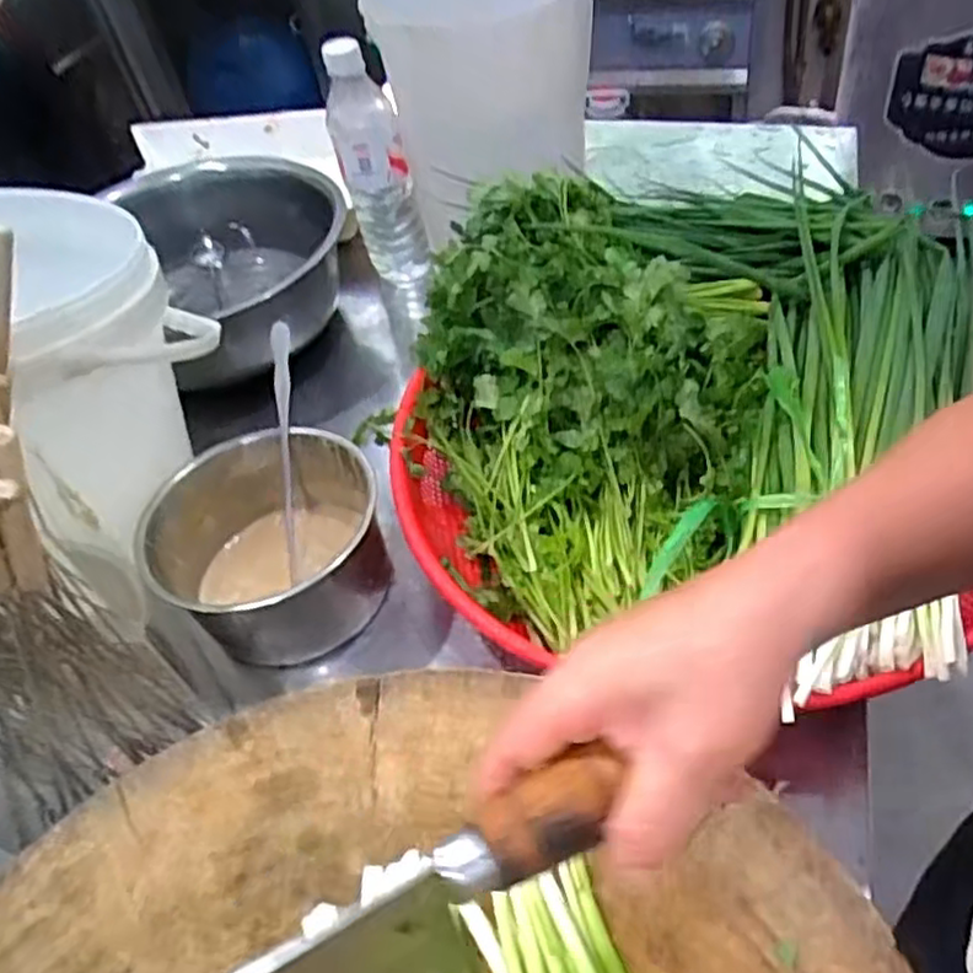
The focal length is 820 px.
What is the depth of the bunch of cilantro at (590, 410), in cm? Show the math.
Opposite edges: (564, 175), (564, 651)
Actual size ~ 34.3 cm
Size in pixels = 651 - 175 = 476 px
Depth = focal length * actual size / size in pixels = 820 * 34.3 / 476 = 59.1 cm
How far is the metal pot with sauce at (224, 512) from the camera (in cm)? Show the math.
Opposite edges: (134, 550), (387, 550)
Actual size ~ 17.8 cm
Size in pixels = 387 - 134 = 253 px
Depth = focal length * actual size / size in pixels = 820 * 17.8 / 253 = 57.7 cm
